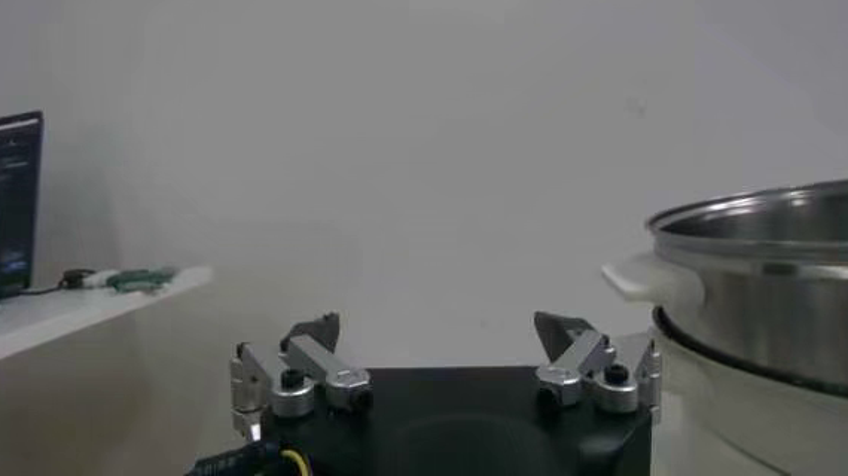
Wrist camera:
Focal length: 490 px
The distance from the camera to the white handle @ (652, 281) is 301 millimetres.
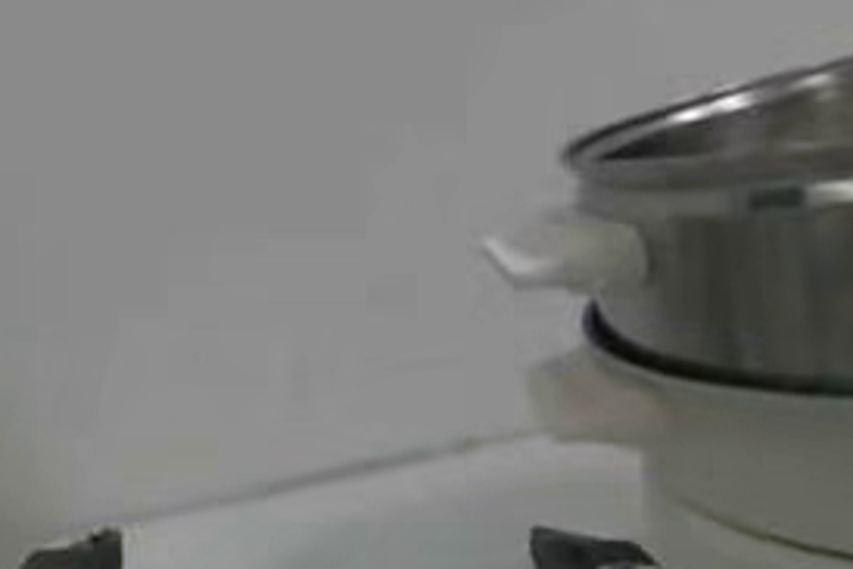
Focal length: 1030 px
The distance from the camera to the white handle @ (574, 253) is 350 millimetres.
